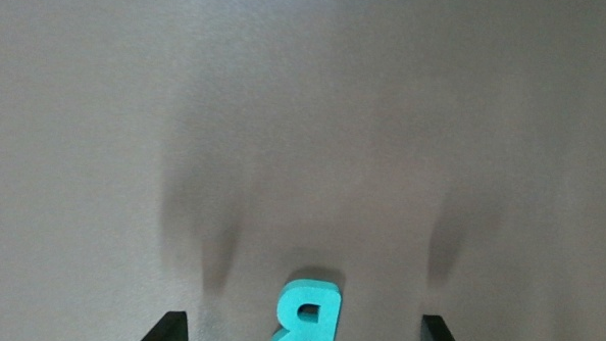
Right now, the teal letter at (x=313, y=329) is 0.007m from the gripper tips.
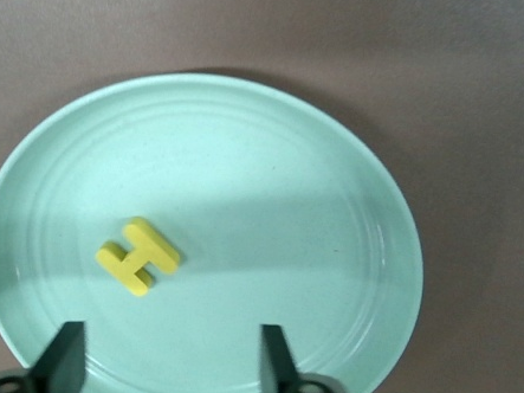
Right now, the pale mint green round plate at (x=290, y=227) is 0.084m from the gripper tips.
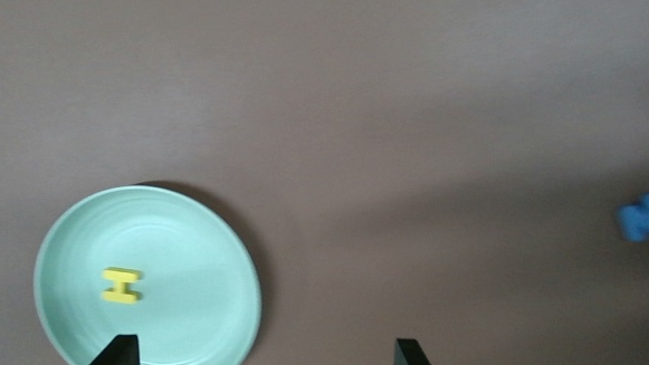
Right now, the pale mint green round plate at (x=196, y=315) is 0.250m from the gripper tips.
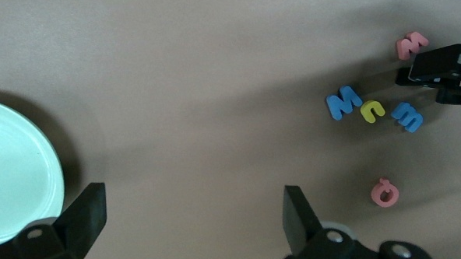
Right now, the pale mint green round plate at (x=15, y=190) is 0.288m from the gripper tips.
